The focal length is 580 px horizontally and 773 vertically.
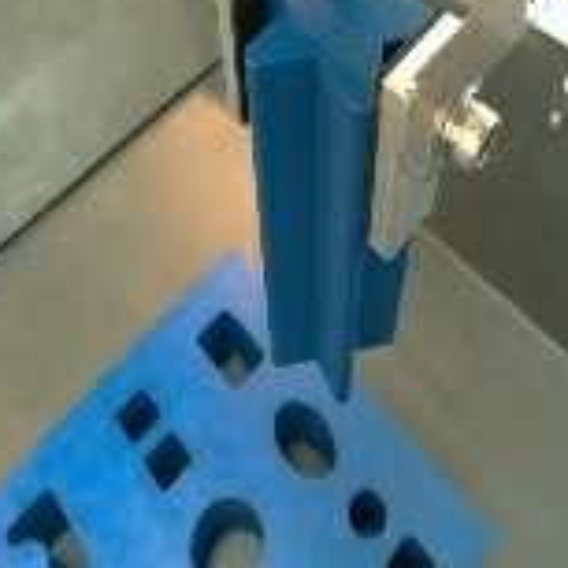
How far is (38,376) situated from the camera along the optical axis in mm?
454

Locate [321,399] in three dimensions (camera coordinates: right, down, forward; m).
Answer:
(0.024, 0.056, 0.375)

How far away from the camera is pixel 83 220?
52.0 cm

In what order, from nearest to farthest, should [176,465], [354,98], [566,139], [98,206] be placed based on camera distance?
[354,98]
[566,139]
[176,465]
[98,206]

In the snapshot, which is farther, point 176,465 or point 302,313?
point 176,465

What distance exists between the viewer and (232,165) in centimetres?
53.8

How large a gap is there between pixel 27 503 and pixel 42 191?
242 mm

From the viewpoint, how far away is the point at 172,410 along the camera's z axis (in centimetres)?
37.8

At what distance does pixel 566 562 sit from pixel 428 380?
0.12m

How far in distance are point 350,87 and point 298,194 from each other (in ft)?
0.10

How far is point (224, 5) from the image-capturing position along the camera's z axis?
0.13 m

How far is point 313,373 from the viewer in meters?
0.38

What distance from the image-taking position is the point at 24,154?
514 millimetres

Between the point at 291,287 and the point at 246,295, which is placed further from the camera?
the point at 246,295

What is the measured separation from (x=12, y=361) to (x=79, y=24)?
0.24m

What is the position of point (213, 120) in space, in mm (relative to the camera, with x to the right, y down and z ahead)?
(-68, -120, 564)

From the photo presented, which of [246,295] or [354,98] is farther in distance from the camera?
[246,295]

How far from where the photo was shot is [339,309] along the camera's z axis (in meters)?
0.15

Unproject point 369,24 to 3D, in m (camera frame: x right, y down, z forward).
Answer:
(0.018, -0.040, 0.118)

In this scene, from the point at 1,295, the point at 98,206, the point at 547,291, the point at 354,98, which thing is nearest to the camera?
the point at 354,98

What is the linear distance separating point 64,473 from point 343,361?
263 millimetres

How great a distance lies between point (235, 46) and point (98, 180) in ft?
1.43

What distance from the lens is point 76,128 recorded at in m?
0.54
